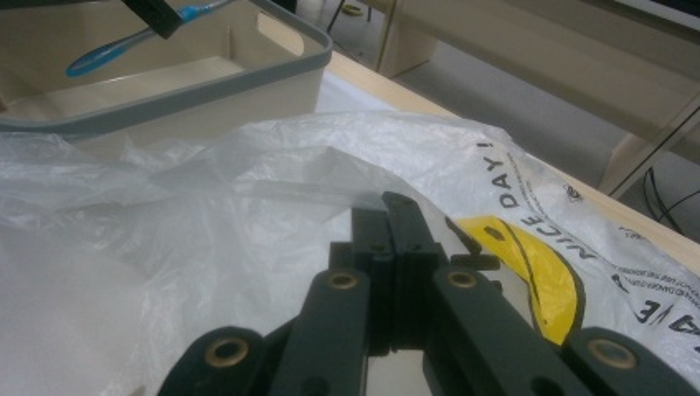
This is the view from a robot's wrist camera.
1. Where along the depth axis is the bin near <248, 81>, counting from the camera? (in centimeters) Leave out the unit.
27.9
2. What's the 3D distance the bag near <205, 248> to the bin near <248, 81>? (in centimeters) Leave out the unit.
13.1
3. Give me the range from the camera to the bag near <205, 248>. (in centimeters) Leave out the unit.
25.4
